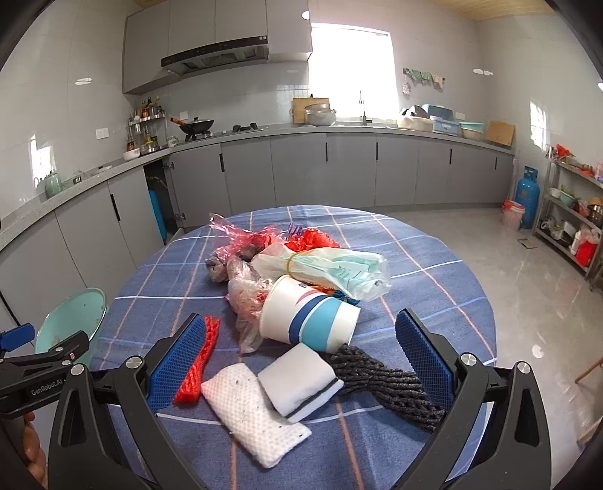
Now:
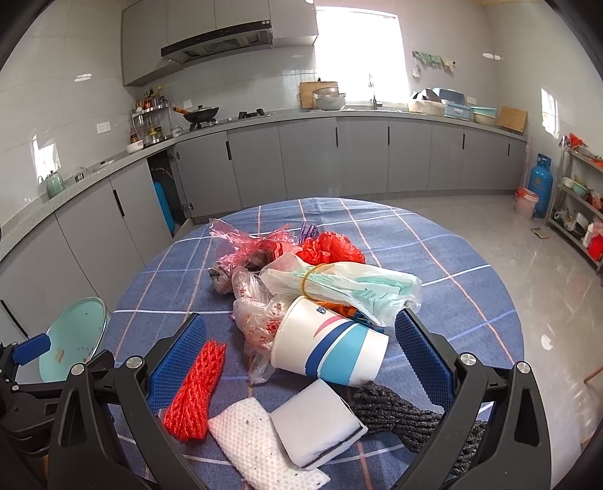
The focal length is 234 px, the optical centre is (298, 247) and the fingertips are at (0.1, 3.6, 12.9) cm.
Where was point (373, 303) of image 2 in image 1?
[348, 282]
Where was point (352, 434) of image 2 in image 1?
[329, 384]
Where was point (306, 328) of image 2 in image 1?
[290, 297]
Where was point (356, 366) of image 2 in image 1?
[332, 330]
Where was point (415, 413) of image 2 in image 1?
[385, 370]
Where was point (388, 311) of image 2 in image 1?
[360, 288]
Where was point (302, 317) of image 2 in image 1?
[286, 289]
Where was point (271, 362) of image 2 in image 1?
[259, 330]
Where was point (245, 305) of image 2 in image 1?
[238, 283]
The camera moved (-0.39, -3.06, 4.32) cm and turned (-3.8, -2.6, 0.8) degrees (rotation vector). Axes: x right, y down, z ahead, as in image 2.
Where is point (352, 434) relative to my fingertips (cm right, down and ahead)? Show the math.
Match in image 1: (329, 384)
Lens distortion: too large to triangulate
Estimated depth ≈ 11.1 cm
Right of the camera ≈ 3.5 cm
Down from the camera ≈ 12.0 cm
From the fingertips = (right, down, depth) − fingertips = (3.5, 12.0, 11.1) − (0.1, 3.6, 12.9) = (3.4, 8.4, -1.8) cm
Between the fingers? no
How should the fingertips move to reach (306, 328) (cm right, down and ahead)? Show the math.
Match in image 1: (290, 297)
Lens distortion: small
Without the rotation = (290, 297) rotated by (3.8, 2.6, -0.8) degrees = (301, 281)
Disparity in y = 281 − 328 = -47 px
Pixels from centre = 281 − 247 = 34 px
Depth = (focal length × move down − pixels from centre × move ahead) / disparity = (234 × (-3.06) − 34 × 4.32) / (-47) = (-716.04 − 146.88) / (-47) = -862.92 / (-47) = 18.4 cm
Right of the camera ≈ 0.7 cm
Down from the camera ≈ 6.6 cm
From the fingertips = (right, down, depth) − fingertips = (0.7, 6.6, 18.4) − (0.1, 3.6, 12.9) = (0.6, 3.0, 5.5) cm
Between the fingers? no
